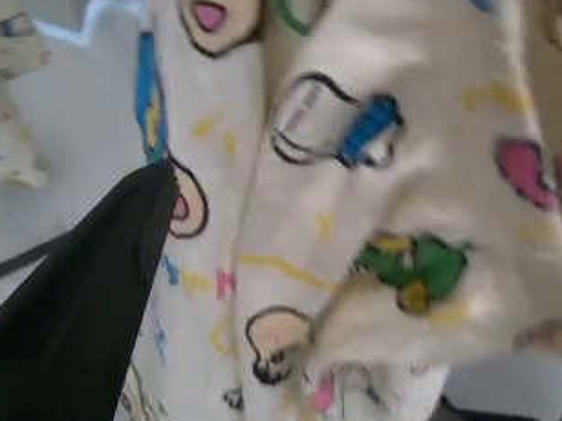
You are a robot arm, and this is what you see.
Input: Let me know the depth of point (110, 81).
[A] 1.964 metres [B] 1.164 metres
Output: [B]
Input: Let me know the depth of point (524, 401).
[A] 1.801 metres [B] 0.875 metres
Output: [B]
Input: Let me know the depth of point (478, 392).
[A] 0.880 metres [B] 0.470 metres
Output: [A]
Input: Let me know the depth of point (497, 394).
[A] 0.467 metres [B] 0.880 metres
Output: [B]
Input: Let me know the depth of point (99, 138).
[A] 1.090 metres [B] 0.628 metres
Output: [A]
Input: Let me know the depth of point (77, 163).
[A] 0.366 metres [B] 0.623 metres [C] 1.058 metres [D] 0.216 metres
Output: [C]
